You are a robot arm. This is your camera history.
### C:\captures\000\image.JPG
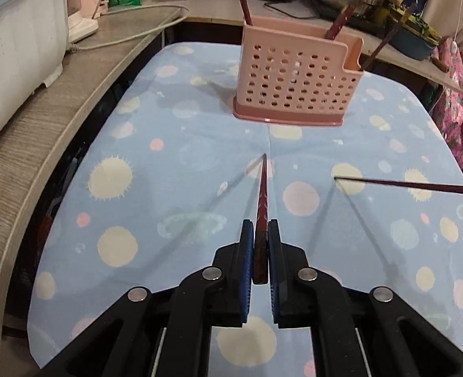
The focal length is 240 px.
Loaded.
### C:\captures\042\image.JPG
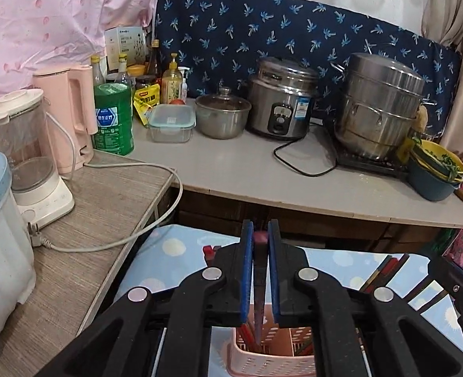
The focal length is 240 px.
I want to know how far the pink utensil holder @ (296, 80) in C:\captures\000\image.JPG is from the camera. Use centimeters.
Around 30.4 cm

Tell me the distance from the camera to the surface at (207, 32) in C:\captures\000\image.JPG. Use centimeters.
Around 60.8 cm

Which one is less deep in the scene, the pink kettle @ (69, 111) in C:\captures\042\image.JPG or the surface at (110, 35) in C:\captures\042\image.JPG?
The pink kettle @ (69, 111) in C:\captures\042\image.JPG

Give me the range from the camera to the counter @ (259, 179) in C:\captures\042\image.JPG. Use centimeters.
Around 62.6 cm

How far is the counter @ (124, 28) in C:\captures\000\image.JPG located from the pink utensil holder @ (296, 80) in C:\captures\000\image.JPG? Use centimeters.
Around 40.8 cm

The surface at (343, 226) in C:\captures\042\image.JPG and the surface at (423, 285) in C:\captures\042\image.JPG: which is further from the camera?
The surface at (343, 226) in C:\captures\042\image.JPG

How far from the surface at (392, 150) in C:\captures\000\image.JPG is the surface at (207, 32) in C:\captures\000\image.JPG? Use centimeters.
Around 59.2 cm

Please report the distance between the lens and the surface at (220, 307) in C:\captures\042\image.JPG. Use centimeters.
Around 7.2 cm

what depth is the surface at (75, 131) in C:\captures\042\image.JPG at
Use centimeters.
Around 46.9 cm

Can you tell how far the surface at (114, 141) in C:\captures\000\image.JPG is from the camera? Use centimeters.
Around 31.6 cm

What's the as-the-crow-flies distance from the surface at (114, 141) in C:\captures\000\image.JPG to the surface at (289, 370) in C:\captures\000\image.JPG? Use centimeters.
Around 34.9 cm

